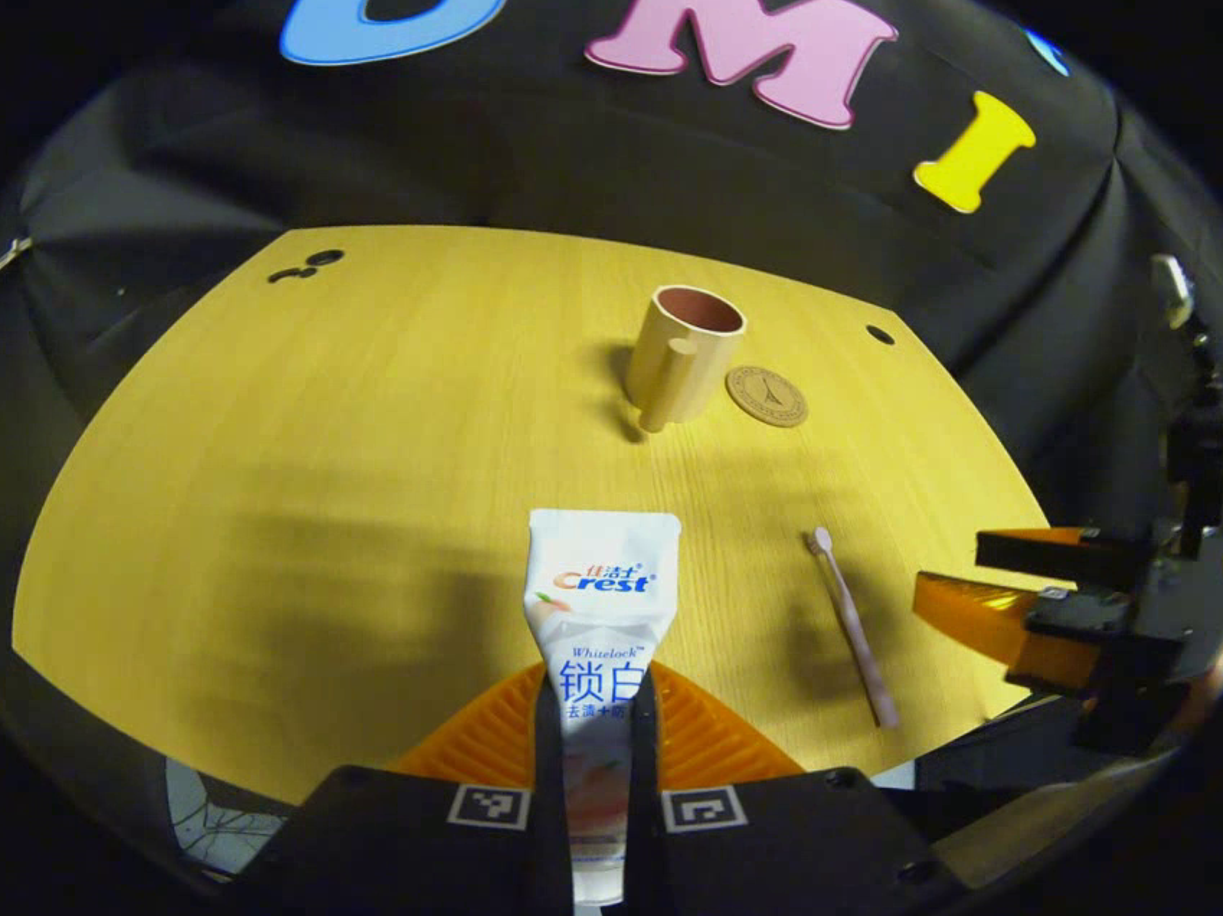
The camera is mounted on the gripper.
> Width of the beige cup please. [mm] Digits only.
74
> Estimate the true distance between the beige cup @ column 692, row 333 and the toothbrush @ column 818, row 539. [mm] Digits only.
201
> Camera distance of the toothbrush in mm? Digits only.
325
